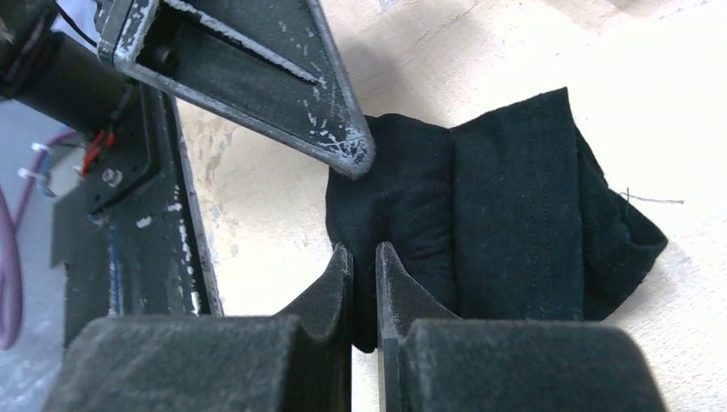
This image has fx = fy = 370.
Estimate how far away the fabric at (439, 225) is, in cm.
13.3
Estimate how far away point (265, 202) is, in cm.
22.6
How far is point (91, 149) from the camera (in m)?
0.309
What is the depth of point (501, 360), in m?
0.032
